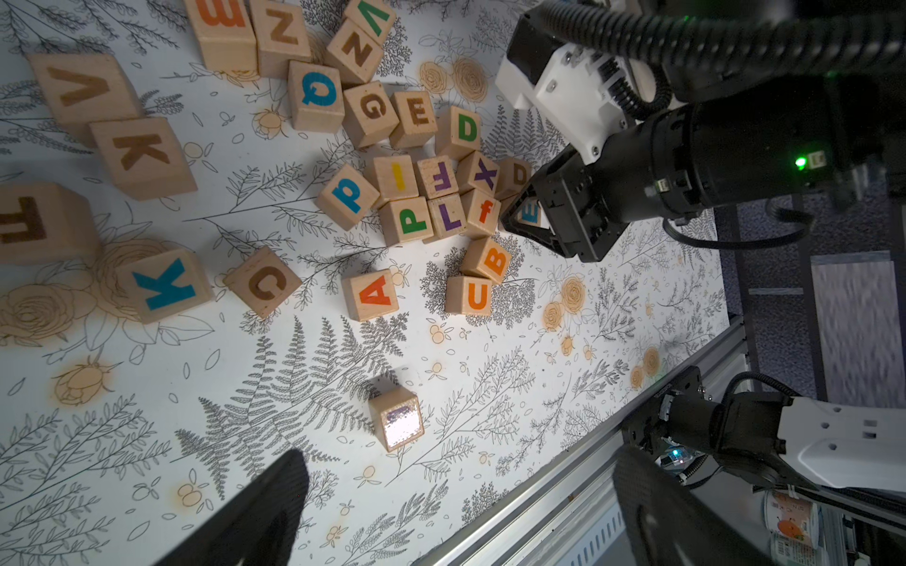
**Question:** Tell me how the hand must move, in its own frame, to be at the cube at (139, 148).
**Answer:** In the end effector's own frame, reaching the cube at (139, 148) takes a move of 162 mm to the left, 72 mm up and 110 mm forward.

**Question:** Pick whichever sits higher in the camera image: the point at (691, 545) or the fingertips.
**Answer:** In the camera image, the fingertips appear higher than the point at (691, 545).

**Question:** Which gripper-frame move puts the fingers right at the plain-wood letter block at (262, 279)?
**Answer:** The move is 114 mm to the left, 4 mm up and 105 mm forward.

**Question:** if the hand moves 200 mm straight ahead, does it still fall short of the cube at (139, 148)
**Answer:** Nope

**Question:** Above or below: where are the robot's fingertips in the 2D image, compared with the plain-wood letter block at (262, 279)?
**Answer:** In the 2D image, the robot's fingertips are below the plain-wood letter block at (262, 279).

